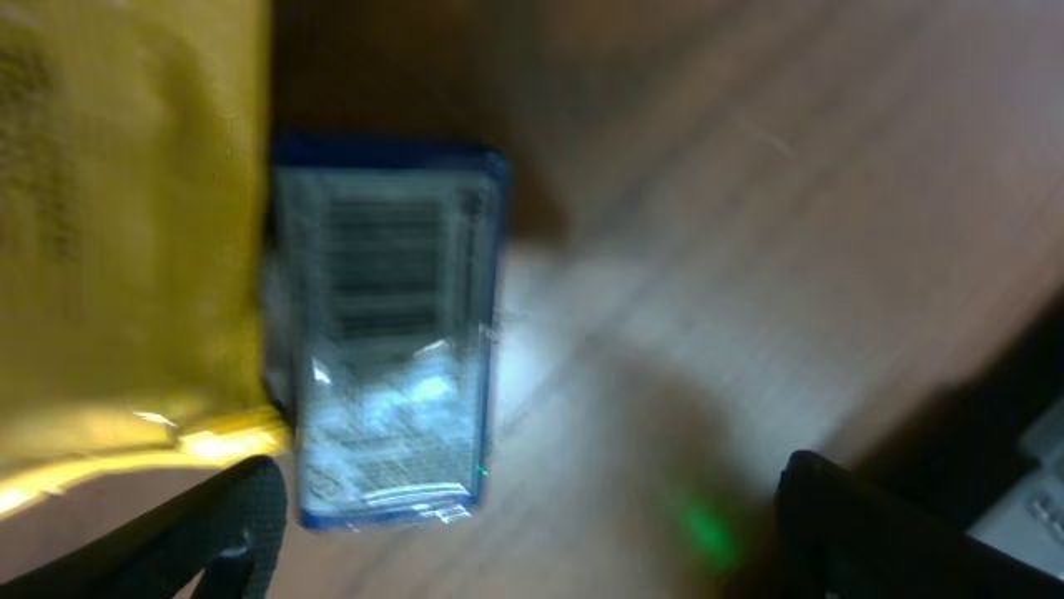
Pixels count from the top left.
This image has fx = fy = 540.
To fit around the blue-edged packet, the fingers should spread 38 millimeters.
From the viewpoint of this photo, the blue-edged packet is 96 millimeters away.
